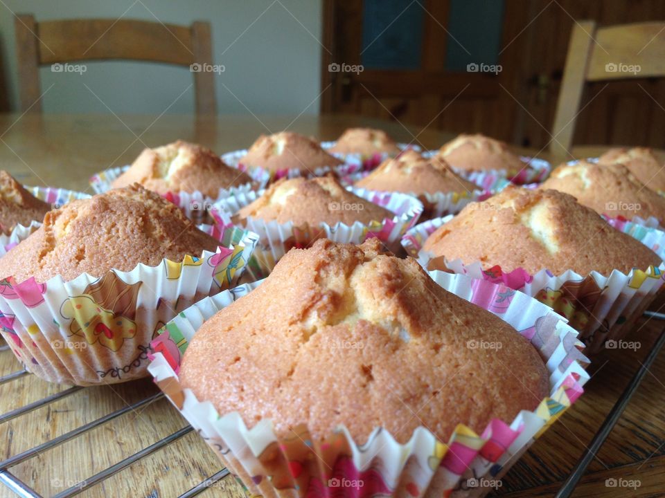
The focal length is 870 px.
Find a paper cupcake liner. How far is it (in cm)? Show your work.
Position in the image: (307, 234)
Opposite edges: (220, 226), (418, 218)
Size in pixels = sqrt((418 - 220)**2 + (226 - 218)**2) = 198 px
Actual size ~ 6.2 cm
Depth = focal length * actual size / size in pixels = 870 * 6.2 / 198 = 27.2 cm
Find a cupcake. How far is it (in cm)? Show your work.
Position in the image: (316, 217)
Opposite edges: (217, 221), (420, 211)
Size in pixels = sqrt((420 - 217)**2 + (221 - 211)**2) = 203 px
Actual size ~ 6.6 cm
Depth = focal length * actual size / size in pixels = 870 * 6.6 / 203 = 28.3 cm
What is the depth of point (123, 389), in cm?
22.6
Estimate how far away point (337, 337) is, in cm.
18.9
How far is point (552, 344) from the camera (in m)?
0.203
